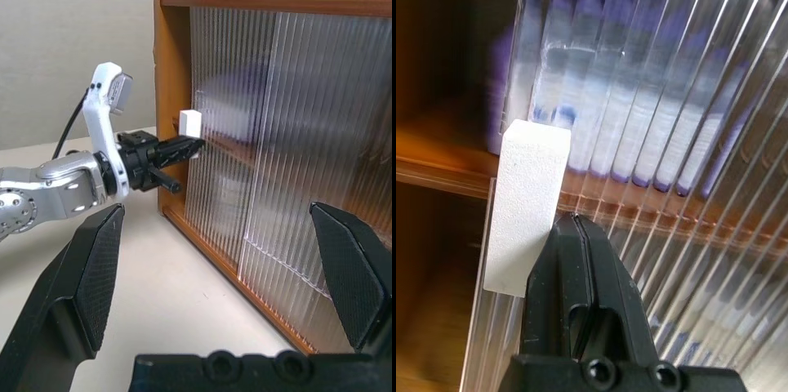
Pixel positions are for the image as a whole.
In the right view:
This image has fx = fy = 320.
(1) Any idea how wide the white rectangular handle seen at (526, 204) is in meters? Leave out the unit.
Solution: 0.019
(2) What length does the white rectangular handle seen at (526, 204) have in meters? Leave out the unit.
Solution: 0.059
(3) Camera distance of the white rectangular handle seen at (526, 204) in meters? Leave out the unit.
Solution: 0.094
